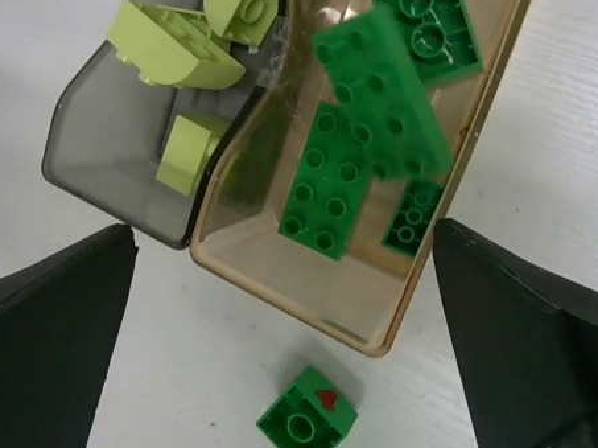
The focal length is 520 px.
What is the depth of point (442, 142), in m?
0.19
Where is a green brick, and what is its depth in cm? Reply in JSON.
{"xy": [365, 56], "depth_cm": 18.1}
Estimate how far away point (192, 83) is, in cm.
20.8
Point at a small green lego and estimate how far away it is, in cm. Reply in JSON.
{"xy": [308, 422], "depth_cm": 23.3}
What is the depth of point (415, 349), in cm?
22.8
